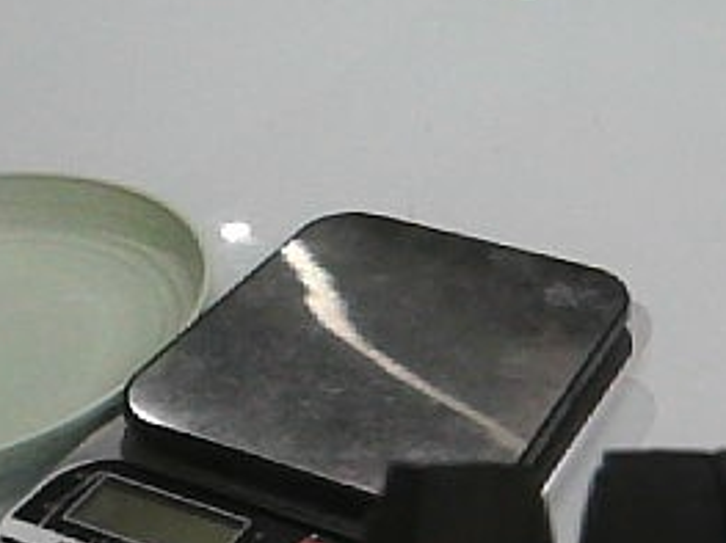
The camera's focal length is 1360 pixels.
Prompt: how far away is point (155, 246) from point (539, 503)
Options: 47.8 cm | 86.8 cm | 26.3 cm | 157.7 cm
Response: 47.8 cm

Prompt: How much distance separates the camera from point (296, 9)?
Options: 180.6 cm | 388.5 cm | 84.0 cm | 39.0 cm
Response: 84.0 cm

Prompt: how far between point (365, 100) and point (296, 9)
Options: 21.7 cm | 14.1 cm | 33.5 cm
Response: 14.1 cm

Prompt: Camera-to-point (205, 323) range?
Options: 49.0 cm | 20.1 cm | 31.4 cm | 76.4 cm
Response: 49.0 cm

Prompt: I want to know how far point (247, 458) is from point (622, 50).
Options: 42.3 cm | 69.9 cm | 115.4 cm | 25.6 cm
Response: 42.3 cm

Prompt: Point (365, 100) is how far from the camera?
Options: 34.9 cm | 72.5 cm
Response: 72.5 cm

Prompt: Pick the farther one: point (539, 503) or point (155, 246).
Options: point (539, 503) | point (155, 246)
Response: point (155, 246)

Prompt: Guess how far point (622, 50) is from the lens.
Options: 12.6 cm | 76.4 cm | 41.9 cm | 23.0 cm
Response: 76.4 cm

